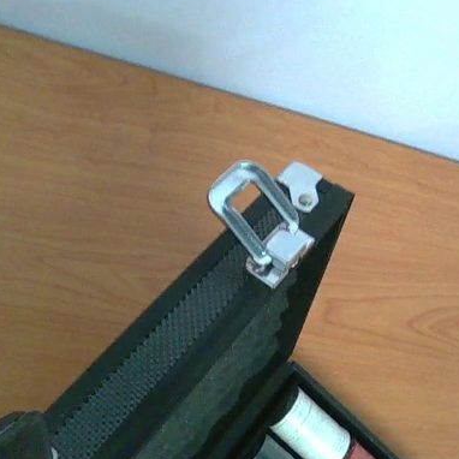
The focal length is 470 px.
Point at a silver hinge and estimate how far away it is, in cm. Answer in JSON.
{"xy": [273, 256], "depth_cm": 17.1}
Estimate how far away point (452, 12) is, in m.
0.349
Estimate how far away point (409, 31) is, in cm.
37.1
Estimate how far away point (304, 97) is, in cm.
46.6
